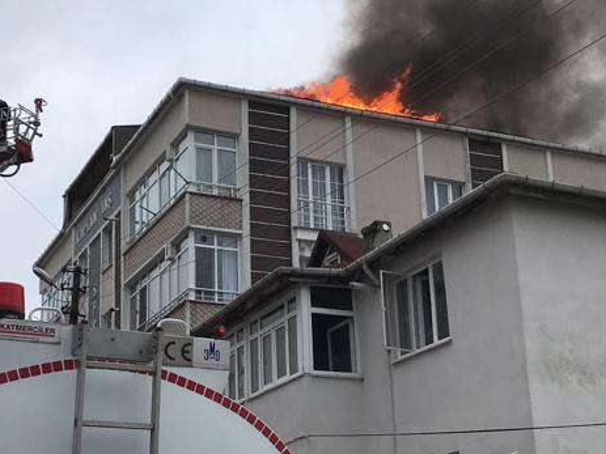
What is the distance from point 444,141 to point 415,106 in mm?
2713

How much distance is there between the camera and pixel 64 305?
36.3 metres

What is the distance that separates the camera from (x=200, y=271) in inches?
1147

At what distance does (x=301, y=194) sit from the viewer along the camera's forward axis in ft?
104

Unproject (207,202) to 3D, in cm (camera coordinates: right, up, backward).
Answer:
(-275, 72, -2958)

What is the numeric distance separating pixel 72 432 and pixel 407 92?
1207 inches

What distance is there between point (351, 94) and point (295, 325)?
17.9 m

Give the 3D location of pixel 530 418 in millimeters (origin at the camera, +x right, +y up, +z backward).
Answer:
(3269, -2750, -15098)

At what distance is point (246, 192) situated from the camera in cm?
3034

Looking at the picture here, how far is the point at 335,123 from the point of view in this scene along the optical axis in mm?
32694

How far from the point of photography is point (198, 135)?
100ft

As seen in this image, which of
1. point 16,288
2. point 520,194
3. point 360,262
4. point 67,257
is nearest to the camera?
point 16,288

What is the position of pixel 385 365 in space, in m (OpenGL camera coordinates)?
(1.50, -2.54, -19.02)

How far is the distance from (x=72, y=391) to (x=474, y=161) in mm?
29041

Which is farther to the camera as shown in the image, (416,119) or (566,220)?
(416,119)

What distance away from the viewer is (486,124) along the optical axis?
3768 cm

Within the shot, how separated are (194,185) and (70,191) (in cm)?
1531

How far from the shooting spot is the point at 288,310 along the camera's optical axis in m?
20.5

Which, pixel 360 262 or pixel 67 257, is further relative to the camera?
pixel 67 257

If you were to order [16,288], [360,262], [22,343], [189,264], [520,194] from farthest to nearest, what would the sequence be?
[189,264]
[360,262]
[520,194]
[16,288]
[22,343]

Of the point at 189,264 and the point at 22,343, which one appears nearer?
the point at 22,343

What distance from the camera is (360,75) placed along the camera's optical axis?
122ft

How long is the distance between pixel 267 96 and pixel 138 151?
5142 mm
